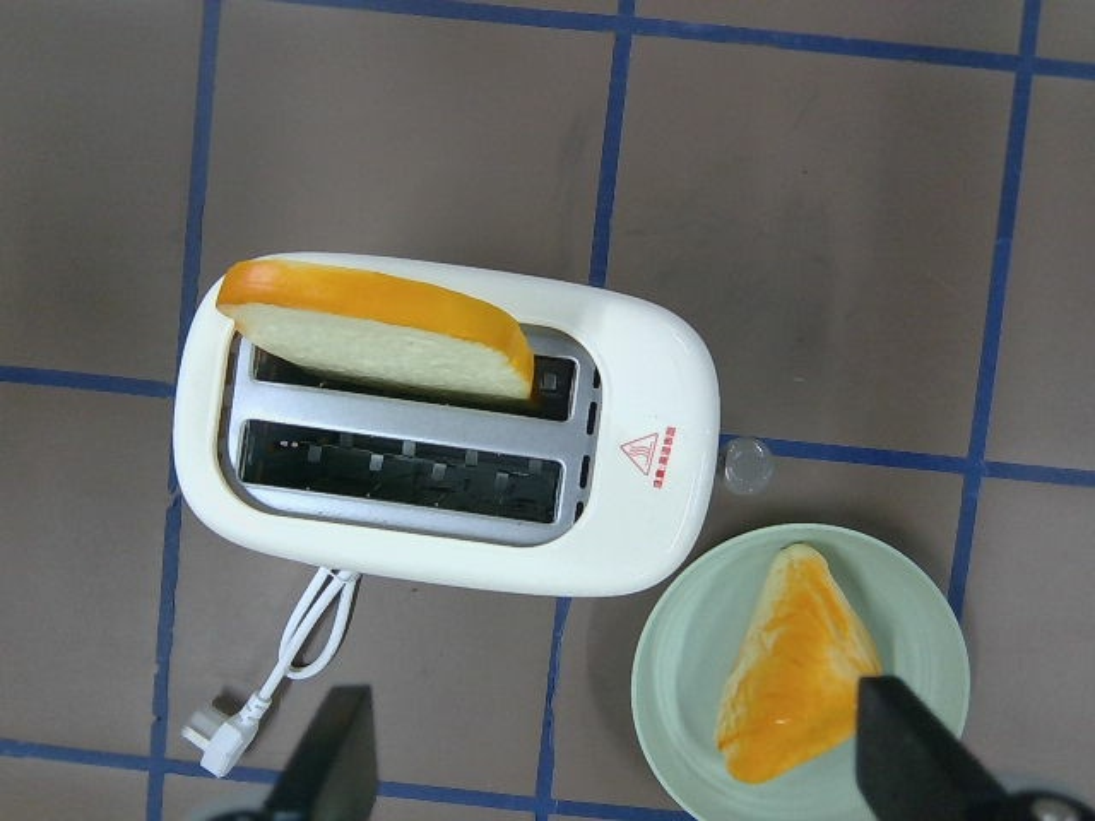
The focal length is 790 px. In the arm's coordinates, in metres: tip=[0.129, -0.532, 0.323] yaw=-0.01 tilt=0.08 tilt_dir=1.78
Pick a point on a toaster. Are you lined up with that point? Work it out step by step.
Toaster: pixel (445, 428)
Where the gripper would land: (590, 552)
Error right in the image ≈ -0.059 m
Error up in the image ≈ 0.050 m
Image right, in the arm's axes = (cos(yaw), sin(yaw)) = (cos(-0.01), sin(-0.01)) = (1.000, -0.010)
Image up, in the arm's axes = (-sin(yaw), cos(yaw)) = (0.010, 1.000)
Move = error right × image right + error up × image up = -0.059 × (1.000, -0.010) + 0.050 × (0.010, 1.000) = (-0.058, 0.051) m
Target = tip + move = (0.129, -0.532) + (-0.058, 0.051) = (0.071, -0.481) m
Length of the move = √((-0.058)² + 0.051²) = 0.077 m
Lined up (within 0.02 m)? 0.077 ≥ 0.02, so no
